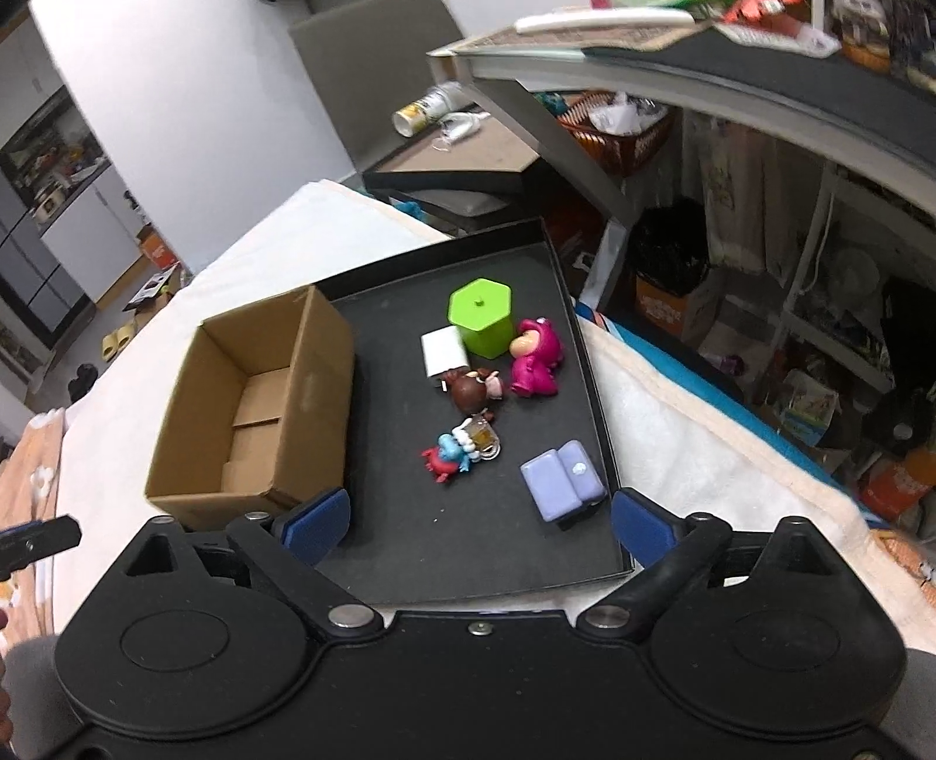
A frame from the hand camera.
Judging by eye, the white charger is 39.5 centimeters from the camera.
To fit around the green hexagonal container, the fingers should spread 5.5 centimeters.
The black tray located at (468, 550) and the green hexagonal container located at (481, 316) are 19.2 centimeters apart.
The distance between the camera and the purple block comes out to 28.4 centimeters.
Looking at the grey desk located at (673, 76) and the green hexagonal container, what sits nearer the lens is the grey desk.
